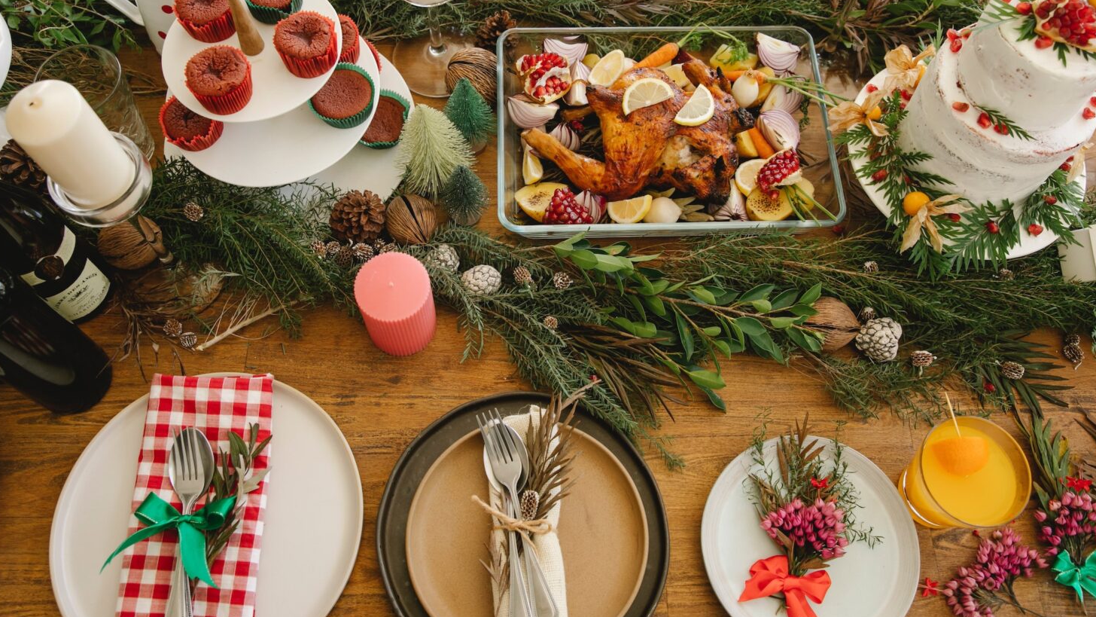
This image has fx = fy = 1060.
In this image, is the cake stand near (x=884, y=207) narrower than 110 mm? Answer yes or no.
no
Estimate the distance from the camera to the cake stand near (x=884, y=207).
1053 mm
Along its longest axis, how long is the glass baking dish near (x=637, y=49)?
352 mm
